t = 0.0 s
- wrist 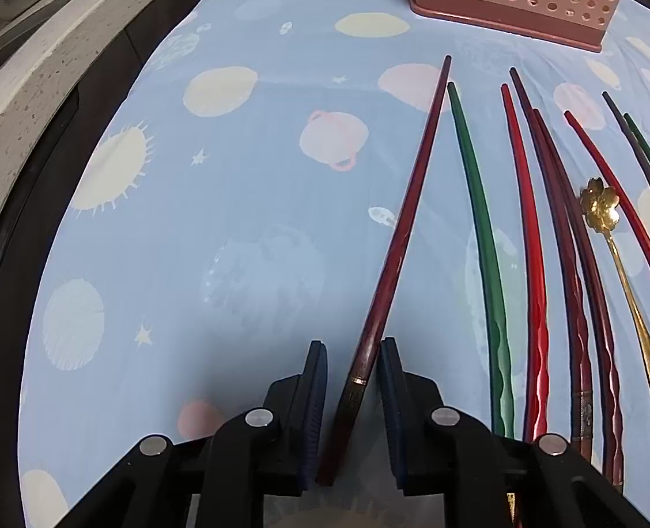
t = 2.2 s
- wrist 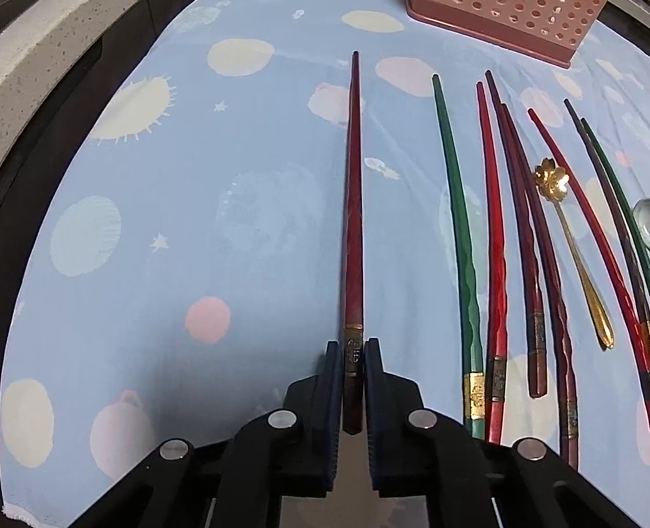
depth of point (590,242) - 17 centimetres.
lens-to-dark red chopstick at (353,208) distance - 17 centimetres.
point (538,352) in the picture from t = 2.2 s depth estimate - 14 centimetres.
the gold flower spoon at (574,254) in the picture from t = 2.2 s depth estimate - 17 centimetres.
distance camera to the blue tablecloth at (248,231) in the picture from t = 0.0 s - 15 centimetres.
